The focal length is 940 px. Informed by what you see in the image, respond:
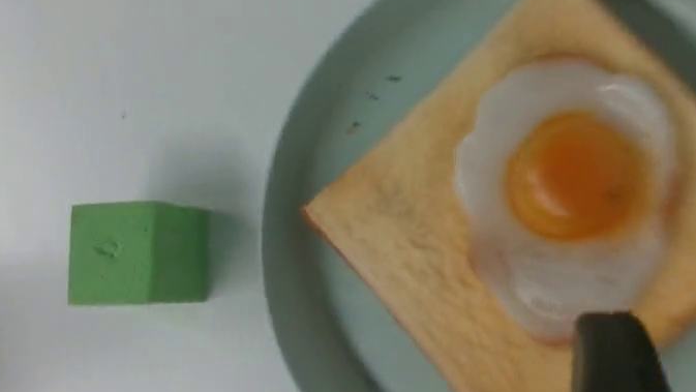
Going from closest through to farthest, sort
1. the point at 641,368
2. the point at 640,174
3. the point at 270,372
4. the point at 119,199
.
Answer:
the point at 641,368 → the point at 640,174 → the point at 270,372 → the point at 119,199

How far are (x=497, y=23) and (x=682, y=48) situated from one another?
2.38 inches

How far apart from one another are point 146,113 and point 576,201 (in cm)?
18.0

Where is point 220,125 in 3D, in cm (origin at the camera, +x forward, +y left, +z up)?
(35.5, 4.8, 2.6)

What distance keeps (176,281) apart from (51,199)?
80mm

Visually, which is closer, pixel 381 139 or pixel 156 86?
pixel 381 139

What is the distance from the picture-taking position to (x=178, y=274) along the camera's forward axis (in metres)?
0.34

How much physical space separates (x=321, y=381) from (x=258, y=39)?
127 mm

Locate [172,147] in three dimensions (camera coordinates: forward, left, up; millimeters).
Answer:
(364, 67, 19)

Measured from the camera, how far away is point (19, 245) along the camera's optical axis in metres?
0.39

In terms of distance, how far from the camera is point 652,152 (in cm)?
26.5

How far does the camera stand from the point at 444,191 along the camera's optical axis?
29.7cm

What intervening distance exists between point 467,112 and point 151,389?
16.3cm

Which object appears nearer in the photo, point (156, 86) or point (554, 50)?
point (554, 50)

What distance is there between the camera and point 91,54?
0.38 m

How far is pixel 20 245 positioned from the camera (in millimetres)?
390

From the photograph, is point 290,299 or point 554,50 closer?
point 554,50

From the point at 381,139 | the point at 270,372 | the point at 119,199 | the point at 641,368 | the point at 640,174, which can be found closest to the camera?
the point at 641,368

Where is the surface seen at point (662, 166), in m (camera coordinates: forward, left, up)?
(0.264, -0.090, 0.009)

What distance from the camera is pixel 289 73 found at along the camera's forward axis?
344 mm

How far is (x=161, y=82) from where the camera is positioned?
1.205 ft

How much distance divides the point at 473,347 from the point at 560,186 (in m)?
0.06

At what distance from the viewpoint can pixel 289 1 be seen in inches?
13.62
